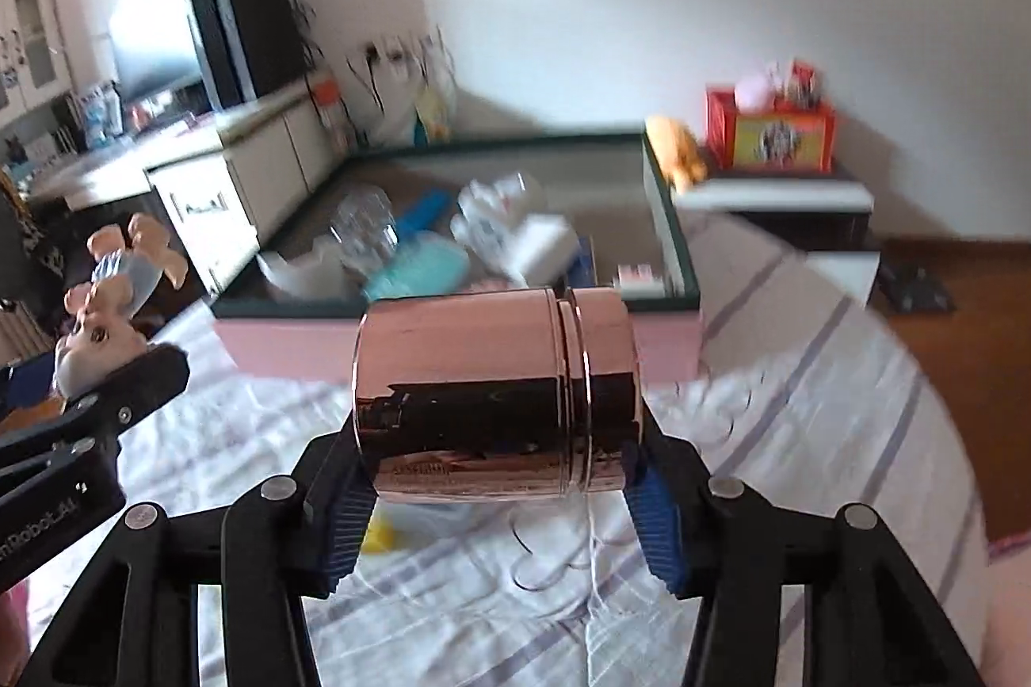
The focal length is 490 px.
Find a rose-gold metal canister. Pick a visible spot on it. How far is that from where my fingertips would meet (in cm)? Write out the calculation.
Where the fingertips would meet: pixel (501, 407), depth ≈ 12.9 cm
Rose-gold metal canister: pixel (491, 394), depth ≈ 8.9 cm
Ahead = object depth − fingertip depth = 8.9 − 12.9 = -4.0 cm
Right of the fingertips ≈ -0.2 cm
Down from the fingertips ≈ -1.4 cm
Total distance = √(ahead² + right² + down²) = √((-4.0)² + (-0.2)² + (-1.4)²) = 4.2 cm
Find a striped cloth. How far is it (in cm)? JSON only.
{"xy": [517, 630], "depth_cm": 14.7}
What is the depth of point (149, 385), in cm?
12.5
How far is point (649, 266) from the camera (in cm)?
31.6
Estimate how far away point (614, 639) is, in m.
0.137
